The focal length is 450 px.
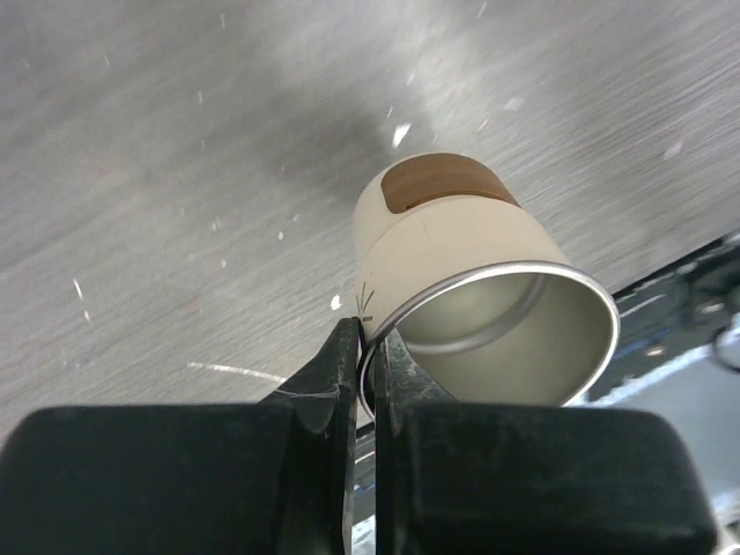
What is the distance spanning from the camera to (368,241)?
152 millimetres

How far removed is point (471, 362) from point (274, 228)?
0.128m

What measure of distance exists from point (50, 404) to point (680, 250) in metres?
0.439

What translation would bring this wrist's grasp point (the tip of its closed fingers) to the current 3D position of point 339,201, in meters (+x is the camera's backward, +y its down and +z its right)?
(-0.094, -0.059, -0.014)

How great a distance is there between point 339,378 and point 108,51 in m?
0.175

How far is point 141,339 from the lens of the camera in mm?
257

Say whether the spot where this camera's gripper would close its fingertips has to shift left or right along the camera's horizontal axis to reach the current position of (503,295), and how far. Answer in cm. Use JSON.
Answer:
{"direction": "right", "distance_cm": 5.2}

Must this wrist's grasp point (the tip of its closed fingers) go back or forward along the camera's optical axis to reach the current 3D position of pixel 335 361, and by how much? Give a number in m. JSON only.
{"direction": "back", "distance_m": 0.046}

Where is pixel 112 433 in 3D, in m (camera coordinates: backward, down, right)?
(-0.032, 0.011, -0.019)

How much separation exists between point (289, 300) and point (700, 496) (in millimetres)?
249

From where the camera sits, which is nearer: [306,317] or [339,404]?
[339,404]

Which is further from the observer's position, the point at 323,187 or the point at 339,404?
the point at 323,187

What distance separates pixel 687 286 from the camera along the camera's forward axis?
0.353 meters

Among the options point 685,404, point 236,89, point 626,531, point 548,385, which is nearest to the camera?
point 626,531

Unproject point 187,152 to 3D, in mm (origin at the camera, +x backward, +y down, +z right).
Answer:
(-210, -60, -85)

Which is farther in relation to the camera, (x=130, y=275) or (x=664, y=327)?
(x=664, y=327)

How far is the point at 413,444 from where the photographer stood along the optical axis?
37 millimetres

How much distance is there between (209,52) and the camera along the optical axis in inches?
7.54

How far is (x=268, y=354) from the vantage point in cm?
28.6

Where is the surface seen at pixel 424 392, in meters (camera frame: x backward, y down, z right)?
(-0.087, 0.022, 0.011)

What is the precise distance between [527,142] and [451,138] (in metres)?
0.048

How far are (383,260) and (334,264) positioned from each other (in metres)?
0.130

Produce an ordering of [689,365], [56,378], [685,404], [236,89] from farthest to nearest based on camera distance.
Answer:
[685,404] → [689,365] → [56,378] → [236,89]

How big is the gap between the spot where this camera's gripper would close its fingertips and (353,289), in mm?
128

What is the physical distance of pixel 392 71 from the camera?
8.47 inches

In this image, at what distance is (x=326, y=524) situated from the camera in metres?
0.062

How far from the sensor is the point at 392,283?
12.5 centimetres
